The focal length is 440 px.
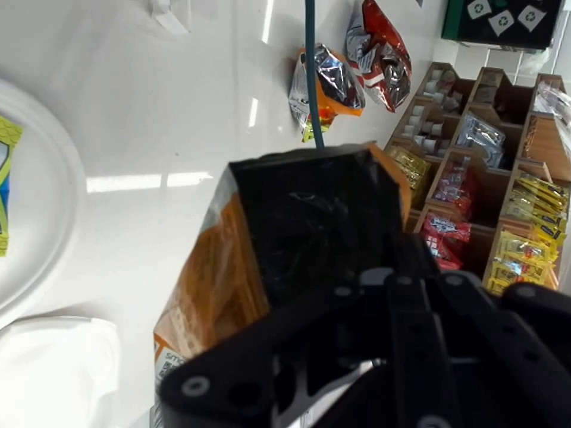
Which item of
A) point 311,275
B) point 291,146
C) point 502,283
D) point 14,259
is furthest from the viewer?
point 502,283

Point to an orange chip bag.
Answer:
(225, 280)

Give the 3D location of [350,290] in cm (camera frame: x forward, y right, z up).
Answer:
(12.0, 1.8, -2.1)

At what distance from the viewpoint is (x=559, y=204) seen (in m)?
0.788

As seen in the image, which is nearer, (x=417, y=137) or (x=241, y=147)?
(x=241, y=147)

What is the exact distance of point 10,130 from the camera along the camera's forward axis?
24.8 cm

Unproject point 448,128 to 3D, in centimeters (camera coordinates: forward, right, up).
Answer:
(100.8, 38.8, 20.4)

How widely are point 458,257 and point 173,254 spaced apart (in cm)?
54.6

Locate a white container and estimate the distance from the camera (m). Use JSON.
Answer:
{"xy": [40, 375], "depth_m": 0.309}

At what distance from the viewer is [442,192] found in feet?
2.724

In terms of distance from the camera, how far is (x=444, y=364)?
83 millimetres

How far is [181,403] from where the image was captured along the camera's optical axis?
0.271ft

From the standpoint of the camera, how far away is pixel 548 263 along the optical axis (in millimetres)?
715

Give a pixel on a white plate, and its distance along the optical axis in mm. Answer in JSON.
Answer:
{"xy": [66, 238], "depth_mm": 297}

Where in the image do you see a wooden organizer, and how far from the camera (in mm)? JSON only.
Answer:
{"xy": [474, 154], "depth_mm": 890}

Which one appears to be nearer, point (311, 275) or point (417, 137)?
point (311, 275)

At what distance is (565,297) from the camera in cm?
11.2

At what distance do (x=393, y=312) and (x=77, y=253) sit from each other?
0.278 metres

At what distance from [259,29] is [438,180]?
540 mm

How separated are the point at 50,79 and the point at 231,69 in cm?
17.8

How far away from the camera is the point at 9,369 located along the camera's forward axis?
0.943 ft
